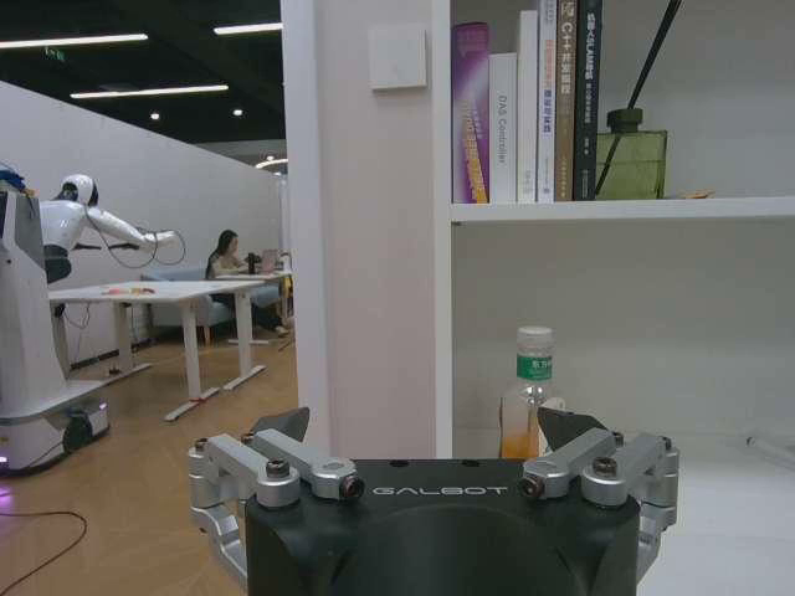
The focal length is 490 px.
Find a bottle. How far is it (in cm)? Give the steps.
Location: (519, 441)
Edge pixels: (510, 389), (549, 397)
Size in pixels = sqrt((549 - 510)**2 + (397 - 389)**2) = 40 px
Physical size ~ 4.4 cm
Depth = focal length * physical size / size in pixels = 490 * 4.4 / 40 = 53.9 cm
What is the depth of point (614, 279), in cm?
73.9
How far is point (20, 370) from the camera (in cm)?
222.6
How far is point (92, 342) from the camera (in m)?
4.248
